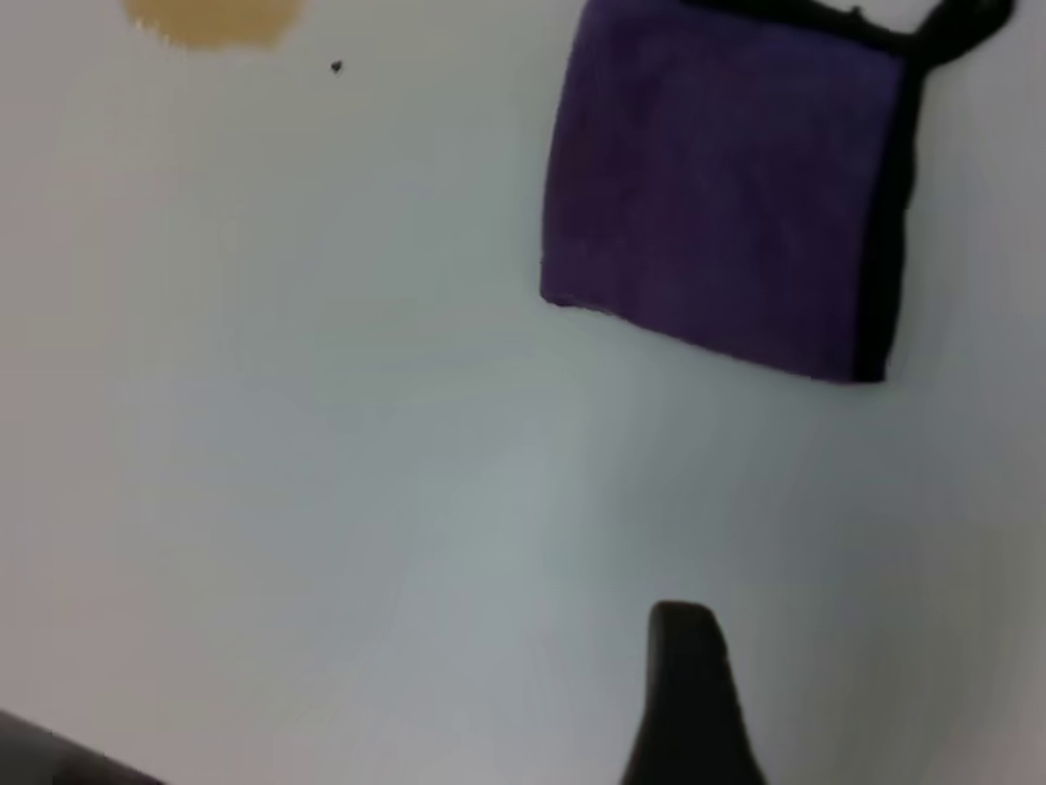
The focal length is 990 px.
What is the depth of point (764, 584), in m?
0.320
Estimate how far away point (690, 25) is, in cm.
32.8
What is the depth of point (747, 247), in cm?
32.2
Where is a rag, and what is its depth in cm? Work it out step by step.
Pixel: (728, 188)
Opposite edges: (562, 96), (911, 189)
Size in the image = √((911 - 562)² + (189 - 96)²) = 361 px
Physical size ≈ 11.7 cm
Depth = focal length × physical size / size in the image = 990 × 11.7 / 361 = 32.1 cm
